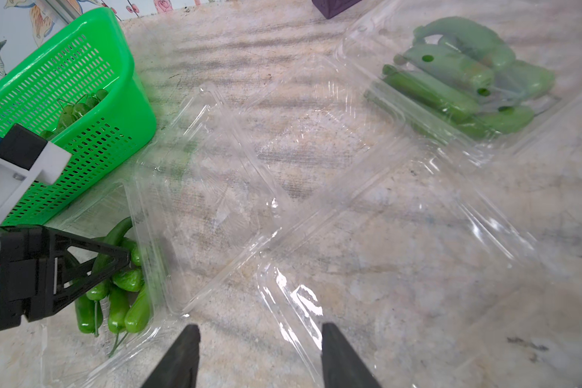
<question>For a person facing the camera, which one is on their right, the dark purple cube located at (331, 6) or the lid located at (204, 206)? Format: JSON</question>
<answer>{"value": "the lid"}</answer>
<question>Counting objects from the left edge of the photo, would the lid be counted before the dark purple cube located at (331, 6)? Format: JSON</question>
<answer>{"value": "yes"}</answer>
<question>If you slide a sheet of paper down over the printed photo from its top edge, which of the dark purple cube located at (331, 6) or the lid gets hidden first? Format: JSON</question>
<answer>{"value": "the dark purple cube"}</answer>
